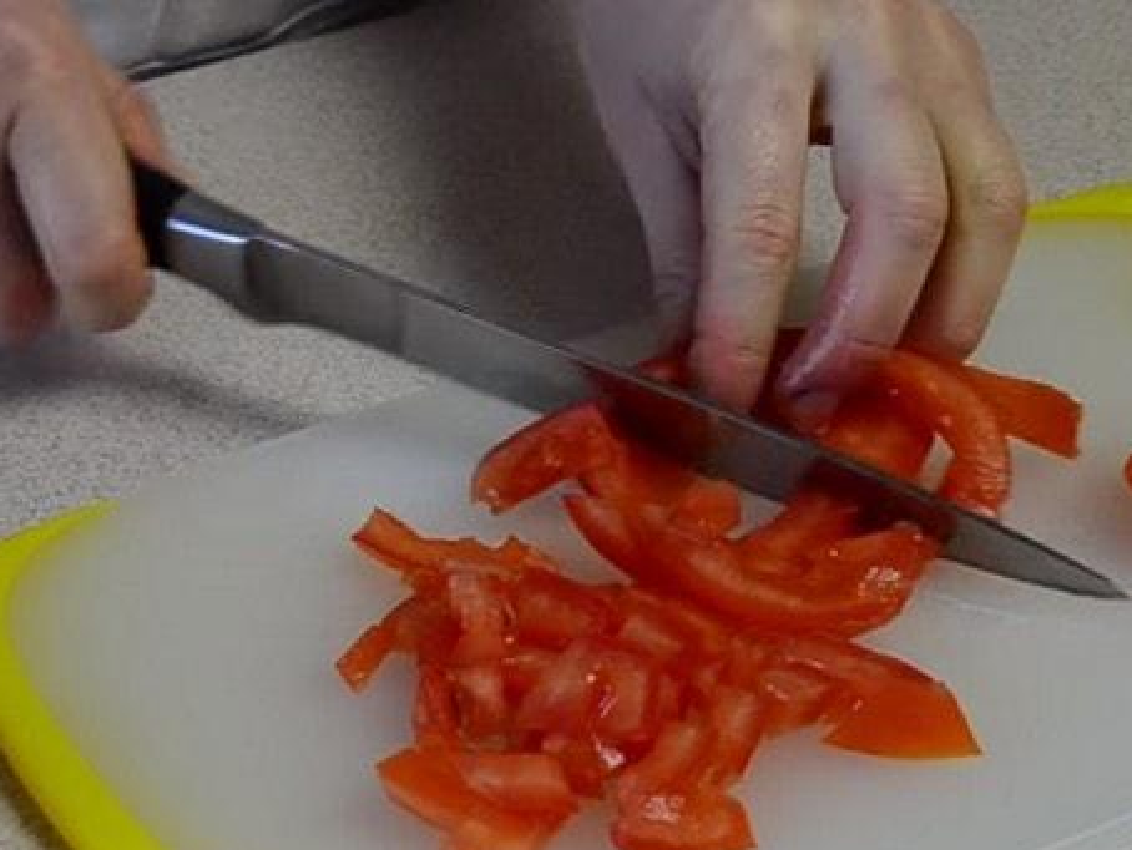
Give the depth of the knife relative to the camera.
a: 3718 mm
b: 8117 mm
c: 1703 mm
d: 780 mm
d: 780 mm
